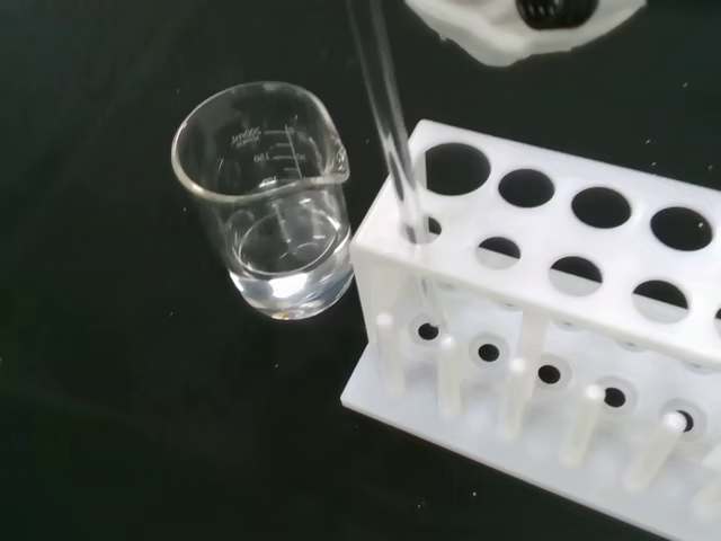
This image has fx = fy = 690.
Question: depth check: the white plastic test tube rack near x=563, y=339 vs the surface at x=615, y=162, which is farther
Use a full sentence.
Answer: Seen from the camera, of the white plastic test tube rack near x=563, y=339 and the surface at x=615, y=162 the further one is the surface at x=615, y=162.

Question: Range to the surface at x=400, y=266? Use a full sentence.
Answer: From where the picture was taken, the surface at x=400, y=266 is about 0.259 m away.

Question: ok so the surface at x=82, y=307 and the surface at x=593, y=443, which one is further away from the camera in this shot
Use a full sentence.
Answer: Looking at the surface at x=82, y=307 and the surface at x=593, y=443, the one further back is the surface at x=82, y=307.

Question: Looking at this photo, what's the depth of the surface at x=272, y=34? Use a full sentence.
Answer: The surface at x=272, y=34 appears at a camera distance of 0.474 m.

